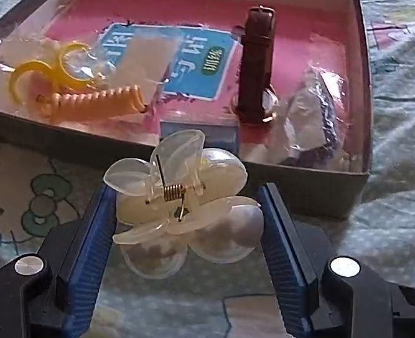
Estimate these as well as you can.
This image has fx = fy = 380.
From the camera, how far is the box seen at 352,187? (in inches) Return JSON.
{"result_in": 7.2}
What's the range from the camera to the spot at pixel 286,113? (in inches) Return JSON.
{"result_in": 8.5}
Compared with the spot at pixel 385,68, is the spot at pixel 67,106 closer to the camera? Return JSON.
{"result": true}
